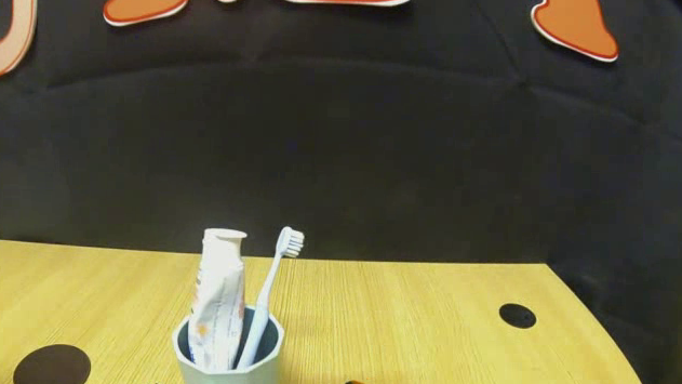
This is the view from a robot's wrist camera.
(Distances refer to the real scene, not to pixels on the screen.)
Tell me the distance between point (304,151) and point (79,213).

38.3 centimetres

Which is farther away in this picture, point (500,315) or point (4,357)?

point (500,315)

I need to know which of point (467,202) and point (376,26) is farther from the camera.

point (467,202)

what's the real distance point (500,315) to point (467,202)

16.8 centimetres

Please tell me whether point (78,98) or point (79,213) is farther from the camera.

point (79,213)

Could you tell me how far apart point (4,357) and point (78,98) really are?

39.3 centimetres

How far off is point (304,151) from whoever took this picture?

41.0 centimetres

